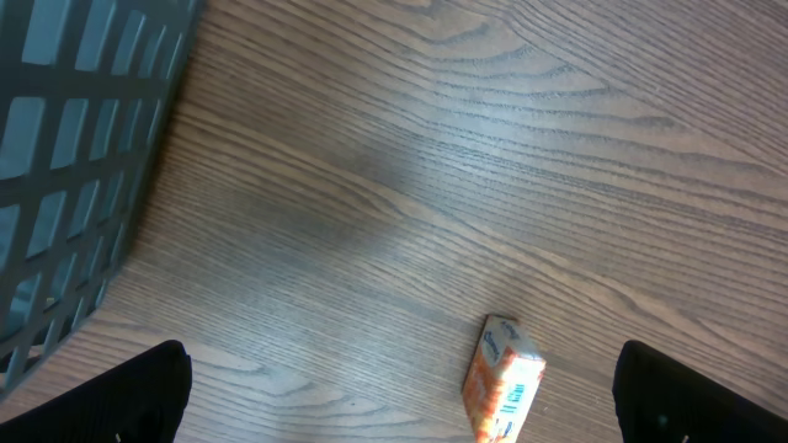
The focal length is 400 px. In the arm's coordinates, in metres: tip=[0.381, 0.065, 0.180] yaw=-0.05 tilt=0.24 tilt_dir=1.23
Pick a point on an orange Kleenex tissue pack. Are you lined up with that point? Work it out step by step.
Orange Kleenex tissue pack: pixel (507, 364)
Where the gripper would land: (375, 211)
Error right in the picture: about 0.084 m
Error up in the picture: about -0.090 m
Picture right, in the arm's axes = (cos(yaw), sin(yaw)) = (cos(-0.05), sin(-0.05)) = (0.999, -0.050)
Picture up, in the arm's axes = (-sin(yaw), cos(yaw)) = (0.050, 0.999)
Move = error right * picture right + error up * picture up = 0.084 * (0.999, -0.050) + (-0.090) * (0.050, 0.999) = (0.079, -0.094) m
New position = tip + move = (0.381, 0.065) + (0.079, -0.094) = (0.460, -0.029) m
Distance to move = sqrt(0.079^2 + (-0.094)^2) = 0.123 m
Lined up (within 0.02 m)? 0.123 >= 0.02, so no
